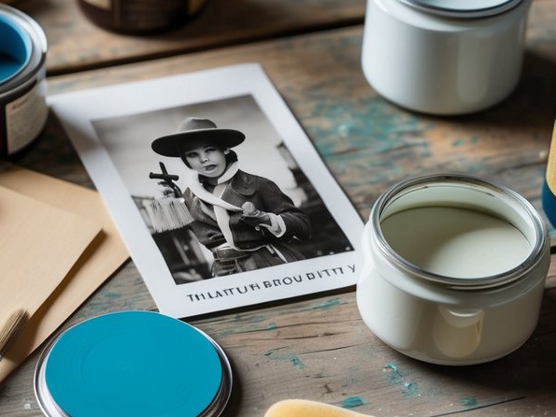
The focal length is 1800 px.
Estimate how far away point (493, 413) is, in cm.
76.8
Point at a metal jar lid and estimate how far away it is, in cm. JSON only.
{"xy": [133, 381], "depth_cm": 77.1}
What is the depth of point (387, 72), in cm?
91.4
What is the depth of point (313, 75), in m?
0.95
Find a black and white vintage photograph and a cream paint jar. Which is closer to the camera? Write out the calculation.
Black and white vintage photograph: at (215, 190), depth ≈ 87.2 cm
Cream paint jar: at (453, 269), depth ≈ 79.2 cm
Compare the depths: 79.2 < 87.2
Closer: cream paint jar
